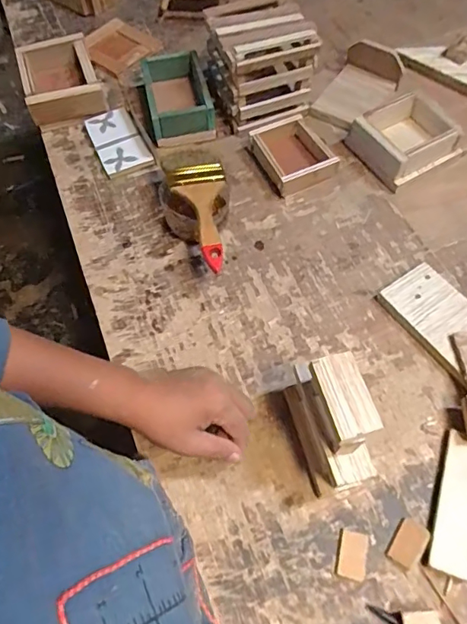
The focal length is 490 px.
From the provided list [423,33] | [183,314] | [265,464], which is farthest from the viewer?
[423,33]

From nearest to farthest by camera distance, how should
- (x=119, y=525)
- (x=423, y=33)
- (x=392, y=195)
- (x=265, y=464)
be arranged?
1. (x=119, y=525)
2. (x=265, y=464)
3. (x=392, y=195)
4. (x=423, y=33)

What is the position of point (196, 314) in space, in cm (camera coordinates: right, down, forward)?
(-4.5, 0.2, 58.7)

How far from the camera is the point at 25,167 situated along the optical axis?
171.1 centimetres

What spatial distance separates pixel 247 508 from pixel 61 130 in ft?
1.97

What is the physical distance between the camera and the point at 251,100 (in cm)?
66.8

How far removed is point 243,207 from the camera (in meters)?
0.66

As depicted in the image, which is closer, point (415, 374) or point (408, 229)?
point (415, 374)

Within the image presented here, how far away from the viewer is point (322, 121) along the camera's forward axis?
725mm

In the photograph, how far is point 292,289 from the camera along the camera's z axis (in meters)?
0.60

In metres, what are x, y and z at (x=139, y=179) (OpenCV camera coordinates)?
(-0.135, -0.191, 0.683)

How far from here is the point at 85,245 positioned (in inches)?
25.18

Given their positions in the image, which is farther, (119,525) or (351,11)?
(351,11)

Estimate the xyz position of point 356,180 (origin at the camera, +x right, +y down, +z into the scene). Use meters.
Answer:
(0.172, -0.184, 0.675)

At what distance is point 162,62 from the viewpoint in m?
0.73

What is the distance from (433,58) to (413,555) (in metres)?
0.70

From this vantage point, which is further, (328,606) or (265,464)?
(265,464)

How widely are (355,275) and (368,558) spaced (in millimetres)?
306

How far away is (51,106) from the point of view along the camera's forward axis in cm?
70.9

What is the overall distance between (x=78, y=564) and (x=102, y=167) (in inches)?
22.01

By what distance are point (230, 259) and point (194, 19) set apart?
0.49 meters

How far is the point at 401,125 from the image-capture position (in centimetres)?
68.6

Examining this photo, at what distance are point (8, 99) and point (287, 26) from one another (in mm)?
1663
